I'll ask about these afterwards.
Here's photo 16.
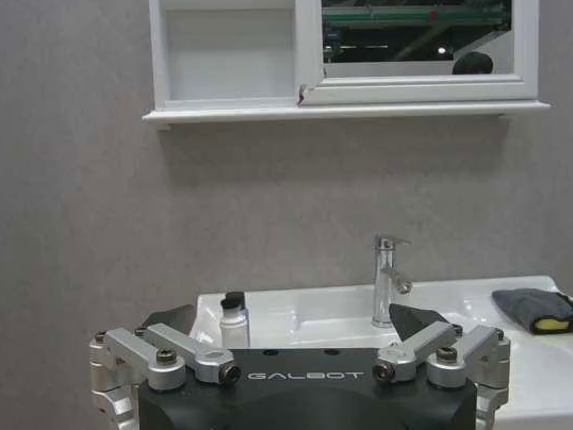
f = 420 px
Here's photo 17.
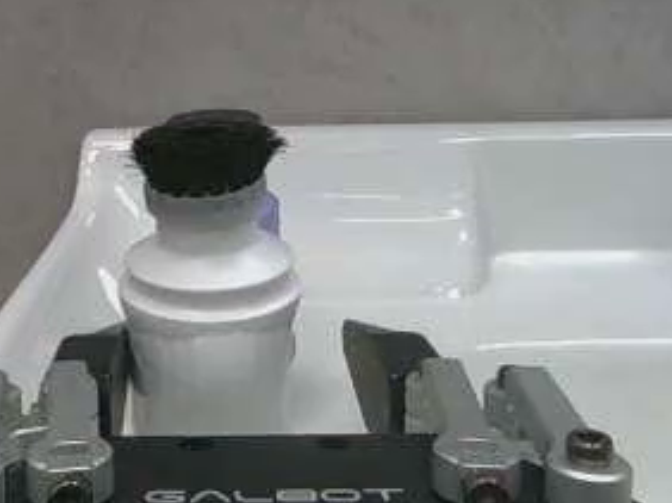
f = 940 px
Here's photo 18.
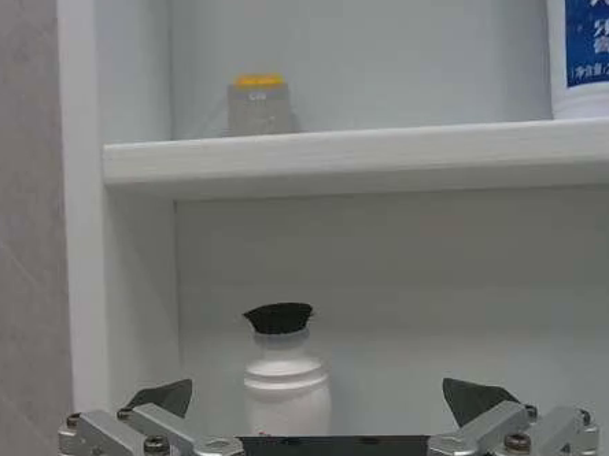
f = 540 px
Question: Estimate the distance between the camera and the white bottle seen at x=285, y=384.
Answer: 244 mm

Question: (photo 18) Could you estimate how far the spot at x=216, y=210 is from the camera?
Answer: 316 mm

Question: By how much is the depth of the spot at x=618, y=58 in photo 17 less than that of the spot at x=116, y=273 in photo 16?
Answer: 373 mm

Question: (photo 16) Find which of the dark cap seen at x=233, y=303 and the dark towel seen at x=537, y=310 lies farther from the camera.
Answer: The dark towel

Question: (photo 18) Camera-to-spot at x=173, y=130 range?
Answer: 316 mm

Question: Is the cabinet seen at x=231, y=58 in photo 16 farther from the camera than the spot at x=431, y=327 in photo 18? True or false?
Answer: True

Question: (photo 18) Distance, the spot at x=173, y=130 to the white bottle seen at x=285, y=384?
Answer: 163 mm

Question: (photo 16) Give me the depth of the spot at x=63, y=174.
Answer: 874 mm

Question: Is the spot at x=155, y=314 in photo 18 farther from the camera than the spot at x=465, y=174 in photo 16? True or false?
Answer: False

